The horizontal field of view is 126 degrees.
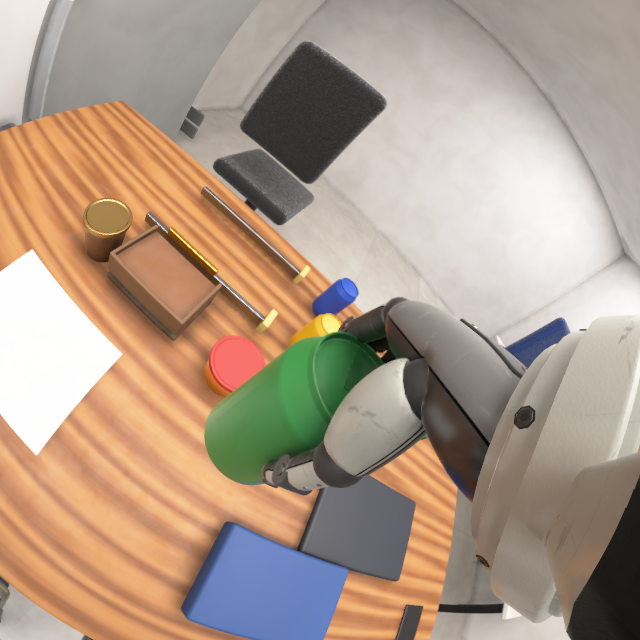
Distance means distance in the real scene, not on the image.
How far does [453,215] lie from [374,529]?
3.304 meters

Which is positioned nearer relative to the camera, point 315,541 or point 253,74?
point 315,541

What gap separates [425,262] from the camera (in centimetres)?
345.7

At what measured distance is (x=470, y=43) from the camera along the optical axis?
1709 millimetres

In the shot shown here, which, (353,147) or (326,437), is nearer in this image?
(326,437)

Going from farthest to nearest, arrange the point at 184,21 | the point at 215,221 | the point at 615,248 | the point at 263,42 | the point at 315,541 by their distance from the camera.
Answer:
the point at 615,248
the point at 263,42
the point at 184,21
the point at 215,221
the point at 315,541

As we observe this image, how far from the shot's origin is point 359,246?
9.380 feet

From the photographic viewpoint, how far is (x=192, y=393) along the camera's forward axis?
44.8 centimetres

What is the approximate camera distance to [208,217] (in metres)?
0.666

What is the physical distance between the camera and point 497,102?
2.023m

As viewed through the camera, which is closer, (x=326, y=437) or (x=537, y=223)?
(x=326, y=437)

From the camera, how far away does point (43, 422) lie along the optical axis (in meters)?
0.259

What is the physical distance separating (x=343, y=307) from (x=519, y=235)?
10.727ft

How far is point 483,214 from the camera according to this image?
283.6cm

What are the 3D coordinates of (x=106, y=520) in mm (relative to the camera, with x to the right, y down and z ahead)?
(-294, 276, 256)

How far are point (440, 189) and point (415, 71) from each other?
1.375 m

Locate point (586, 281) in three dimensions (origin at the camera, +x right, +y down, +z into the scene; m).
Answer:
(3.509, -0.507, 2.677)

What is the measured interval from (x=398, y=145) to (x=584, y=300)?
2959 millimetres

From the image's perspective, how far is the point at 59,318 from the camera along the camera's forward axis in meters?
0.337

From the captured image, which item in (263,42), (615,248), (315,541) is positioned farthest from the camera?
(615,248)

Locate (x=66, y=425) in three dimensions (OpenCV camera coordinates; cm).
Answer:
(-36.1, 15.0, 28.4)

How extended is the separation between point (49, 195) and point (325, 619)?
971mm
